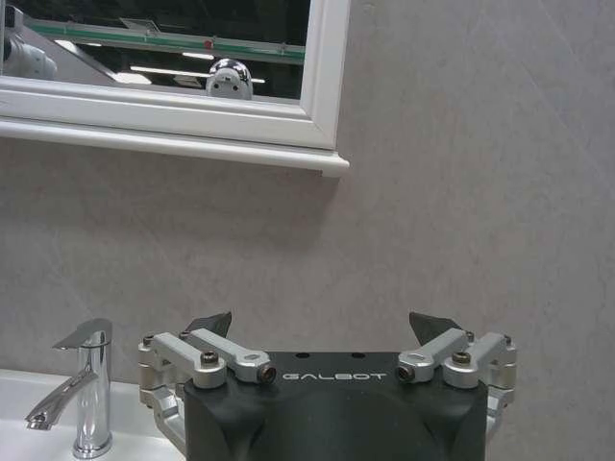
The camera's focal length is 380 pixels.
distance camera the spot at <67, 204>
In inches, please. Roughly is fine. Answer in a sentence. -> Looking through the camera, the spot at <67, 204> is about 23 in away.
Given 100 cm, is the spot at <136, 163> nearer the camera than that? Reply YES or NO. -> YES
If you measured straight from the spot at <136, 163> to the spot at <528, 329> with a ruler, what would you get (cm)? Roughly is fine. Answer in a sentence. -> The 3D distance between the spot at <136, 163> and the spot at <528, 329> comes to 65 cm.
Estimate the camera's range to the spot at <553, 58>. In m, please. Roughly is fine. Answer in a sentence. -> The spot at <553, 58> sits 0.53 m from the camera.
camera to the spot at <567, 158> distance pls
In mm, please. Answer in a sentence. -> The spot at <567, 158> has a depth from the camera of 543 mm.
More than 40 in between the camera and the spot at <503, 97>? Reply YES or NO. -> NO
